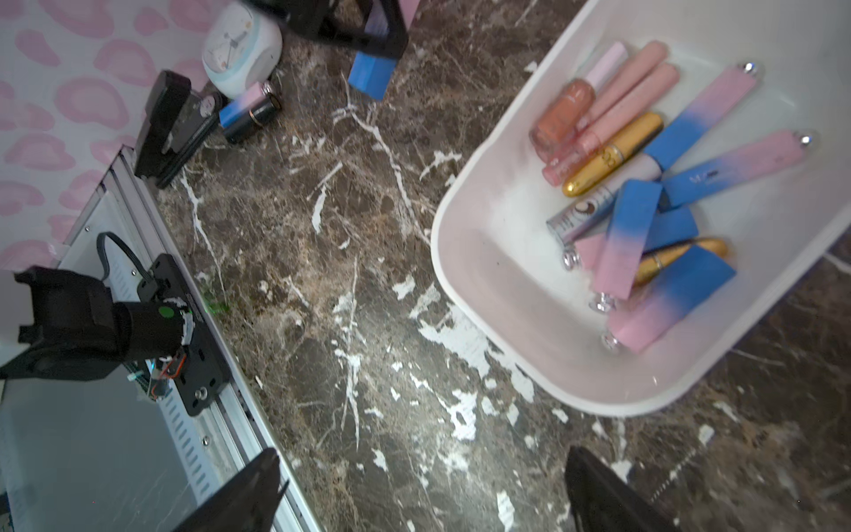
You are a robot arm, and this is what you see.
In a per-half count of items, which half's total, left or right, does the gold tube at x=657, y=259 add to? right
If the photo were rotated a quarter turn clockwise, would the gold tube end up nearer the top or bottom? bottom
